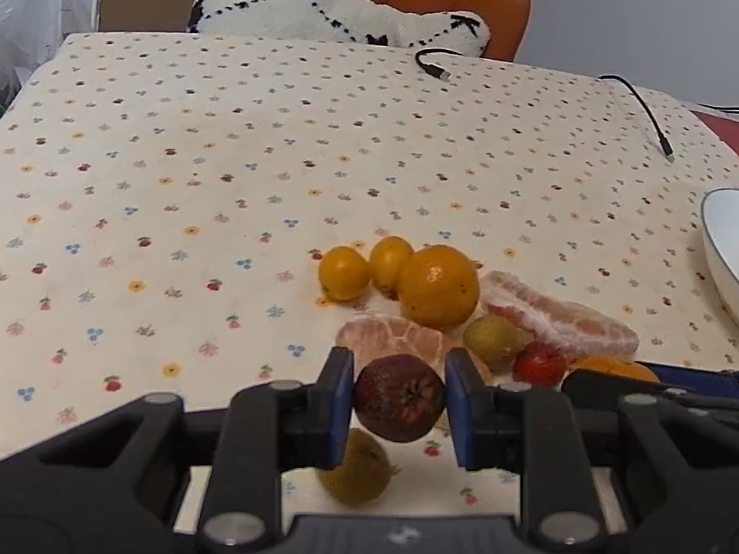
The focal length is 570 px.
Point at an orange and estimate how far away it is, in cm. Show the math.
Position in the image: (437, 286)
Edge pixels: (400, 275), (477, 298)
Size in the image = √((477 - 400)² + (298 - 275)²) = 80 px
Actual size ≈ 3.7 cm
Depth = focal length × actual size / size in the image = 570 × 3.7 / 80 = 26.4 cm
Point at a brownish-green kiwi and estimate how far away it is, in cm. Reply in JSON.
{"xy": [364, 473], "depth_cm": 18.6}
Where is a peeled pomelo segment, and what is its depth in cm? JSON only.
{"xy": [573, 328], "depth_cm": 26.8}
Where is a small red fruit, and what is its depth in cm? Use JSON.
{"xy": [539, 366], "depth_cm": 24.8}
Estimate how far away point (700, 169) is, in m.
0.530
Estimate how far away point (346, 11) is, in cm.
86.7
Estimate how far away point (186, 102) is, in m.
0.392
